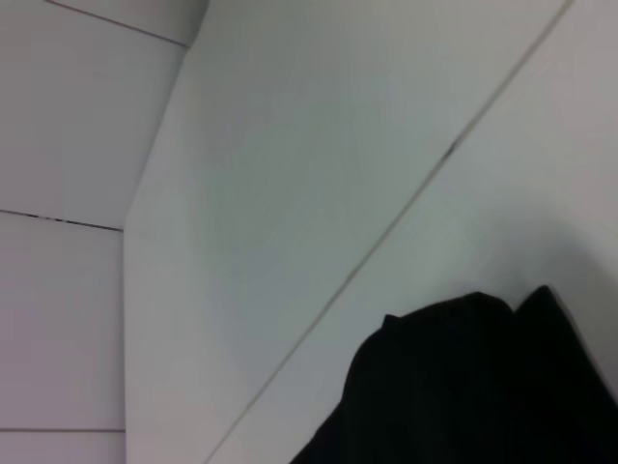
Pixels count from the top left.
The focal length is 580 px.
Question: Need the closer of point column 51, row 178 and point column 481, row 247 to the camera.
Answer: point column 481, row 247

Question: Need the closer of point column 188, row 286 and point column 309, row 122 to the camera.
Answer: point column 309, row 122

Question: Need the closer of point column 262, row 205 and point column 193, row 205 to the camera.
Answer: point column 262, row 205

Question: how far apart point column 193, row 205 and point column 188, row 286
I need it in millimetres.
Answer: 105

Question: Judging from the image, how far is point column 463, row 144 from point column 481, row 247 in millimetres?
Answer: 59

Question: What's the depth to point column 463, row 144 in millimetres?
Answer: 314

